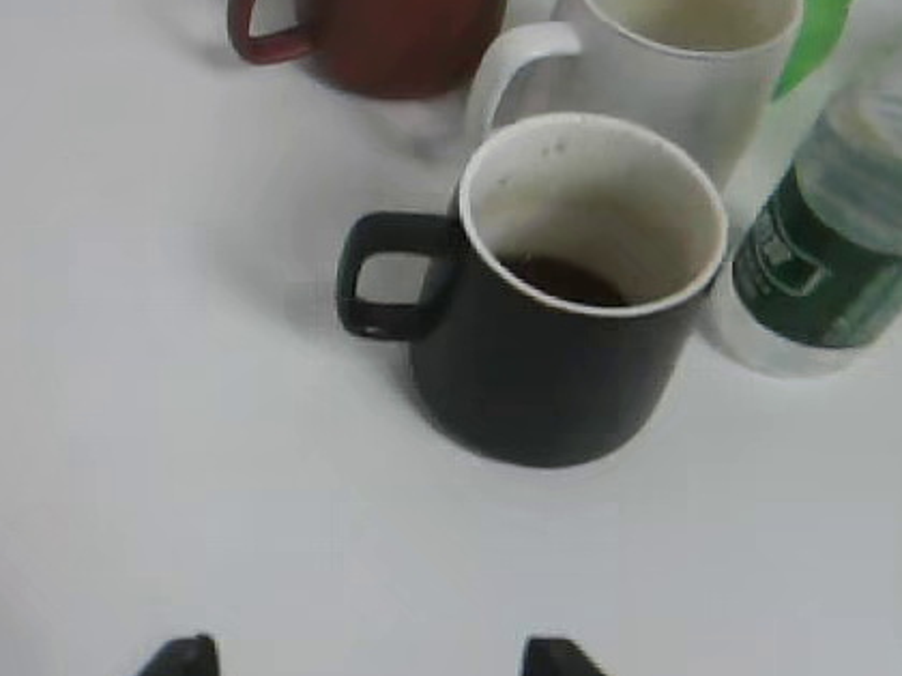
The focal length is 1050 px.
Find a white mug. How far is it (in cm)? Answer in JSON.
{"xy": [694, 16], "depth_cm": 41.2}
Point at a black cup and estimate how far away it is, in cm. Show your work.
Location: (542, 380)
Endpoints: (423, 398), (682, 150)
Size in the image = √((682 - 423)² + (398 - 150)²) = 359 px
Physical size ≈ 11.4 cm
Depth = focal length · physical size / size in the image = 1050 · 11.4 / 359 = 33.3 cm
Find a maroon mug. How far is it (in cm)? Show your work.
Location: (398, 26)
Endpoints: (228, 25), (499, 25)
Size in the image = 499 - 228 = 271 px
Physical size ≈ 11.2 cm
Depth = focal length · physical size / size in the image = 1050 · 11.2 / 271 = 43.4 cm
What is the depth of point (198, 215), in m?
0.413
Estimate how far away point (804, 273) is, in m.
0.352
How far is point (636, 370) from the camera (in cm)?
32.6
